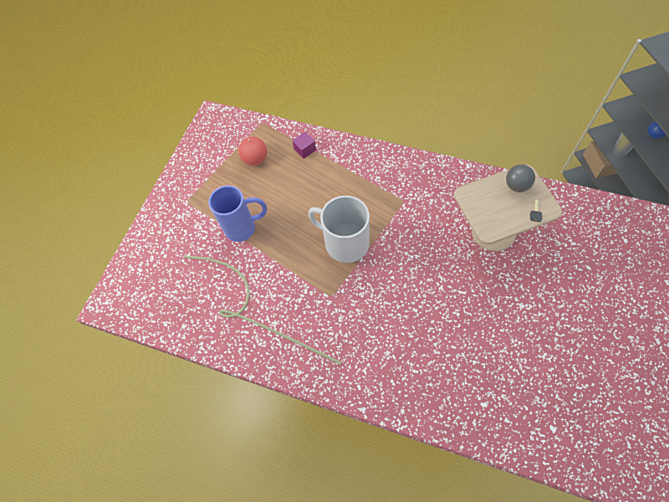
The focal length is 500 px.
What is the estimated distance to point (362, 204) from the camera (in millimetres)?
925

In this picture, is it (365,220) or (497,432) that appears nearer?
(497,432)

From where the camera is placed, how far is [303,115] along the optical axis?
2.303 m

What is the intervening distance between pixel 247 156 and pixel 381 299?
42.3 cm

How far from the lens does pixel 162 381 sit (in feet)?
5.887

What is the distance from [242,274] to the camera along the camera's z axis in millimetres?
989

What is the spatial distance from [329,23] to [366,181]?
5.947 ft

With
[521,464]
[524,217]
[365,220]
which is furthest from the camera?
[365,220]

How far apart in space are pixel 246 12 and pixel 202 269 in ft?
6.896

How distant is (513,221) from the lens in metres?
0.877

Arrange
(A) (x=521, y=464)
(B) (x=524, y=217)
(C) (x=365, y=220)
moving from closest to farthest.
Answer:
(A) (x=521, y=464) < (B) (x=524, y=217) < (C) (x=365, y=220)

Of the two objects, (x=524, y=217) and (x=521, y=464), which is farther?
(x=524, y=217)

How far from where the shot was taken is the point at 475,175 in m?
1.061

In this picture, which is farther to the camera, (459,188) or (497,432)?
(459,188)

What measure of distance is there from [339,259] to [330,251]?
2.6 centimetres

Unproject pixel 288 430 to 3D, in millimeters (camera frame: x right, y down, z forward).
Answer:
(-155, 611, 1691)

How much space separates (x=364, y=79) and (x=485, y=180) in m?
1.620

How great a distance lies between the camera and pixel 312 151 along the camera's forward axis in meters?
1.110

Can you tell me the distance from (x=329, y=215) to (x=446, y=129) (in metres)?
1.427

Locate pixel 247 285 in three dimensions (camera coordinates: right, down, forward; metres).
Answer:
(-0.172, 0.068, 0.977)

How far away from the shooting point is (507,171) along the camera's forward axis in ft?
3.033

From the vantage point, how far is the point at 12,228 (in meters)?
2.131

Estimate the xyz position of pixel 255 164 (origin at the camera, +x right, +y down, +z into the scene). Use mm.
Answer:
(-173, -190, 1088)
